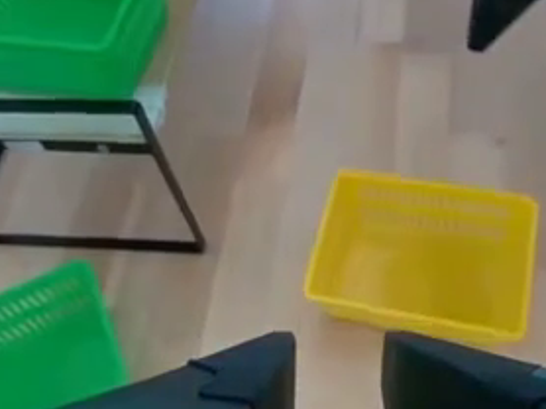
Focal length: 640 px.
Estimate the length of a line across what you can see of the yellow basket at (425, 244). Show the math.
Real span ≈ 15.9 cm
Opposite edges: (317, 241), (530, 274)
Apparent span = √((530 - 317)² + (274 - 241)²) = 216 px
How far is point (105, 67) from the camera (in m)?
0.39
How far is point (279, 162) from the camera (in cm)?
59.0
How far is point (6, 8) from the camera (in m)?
0.49
